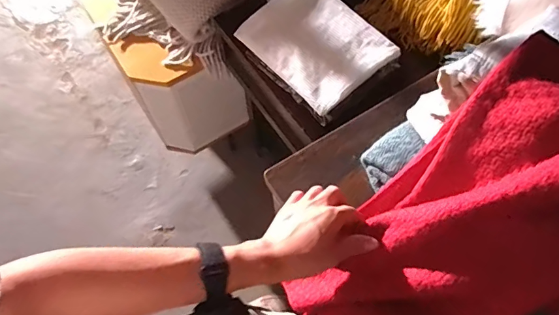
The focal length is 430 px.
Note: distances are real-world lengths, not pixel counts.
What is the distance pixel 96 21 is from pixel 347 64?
0.774 m

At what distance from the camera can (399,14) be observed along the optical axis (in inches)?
36.41

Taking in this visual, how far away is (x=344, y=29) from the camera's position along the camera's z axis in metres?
0.851

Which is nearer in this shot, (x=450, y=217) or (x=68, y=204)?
(x=450, y=217)

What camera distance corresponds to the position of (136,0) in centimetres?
117.3

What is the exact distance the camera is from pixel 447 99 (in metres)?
0.519

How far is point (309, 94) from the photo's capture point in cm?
80.2

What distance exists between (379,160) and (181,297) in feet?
1.081

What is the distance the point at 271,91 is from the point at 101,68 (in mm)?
1201

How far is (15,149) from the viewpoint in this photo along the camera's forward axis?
1.793 m

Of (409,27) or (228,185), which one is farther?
(228,185)

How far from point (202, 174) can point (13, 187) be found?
782mm

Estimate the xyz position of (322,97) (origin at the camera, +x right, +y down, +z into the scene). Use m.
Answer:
(0.081, -0.112, 0.797)

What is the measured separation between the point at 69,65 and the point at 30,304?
1.882 metres

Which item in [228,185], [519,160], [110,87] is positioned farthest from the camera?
[110,87]

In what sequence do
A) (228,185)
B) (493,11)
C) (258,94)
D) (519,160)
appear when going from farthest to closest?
(228,185) → (258,94) → (493,11) → (519,160)

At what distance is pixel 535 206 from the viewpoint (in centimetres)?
44.4

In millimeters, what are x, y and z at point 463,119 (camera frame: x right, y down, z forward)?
(210, -44, 492)

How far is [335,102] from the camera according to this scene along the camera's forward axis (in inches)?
31.11

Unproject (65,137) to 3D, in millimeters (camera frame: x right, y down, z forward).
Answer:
(-930, -88, 1835)

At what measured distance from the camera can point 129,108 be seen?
1.923 meters

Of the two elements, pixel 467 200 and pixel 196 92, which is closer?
pixel 467 200

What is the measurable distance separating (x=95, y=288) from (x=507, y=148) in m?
0.442
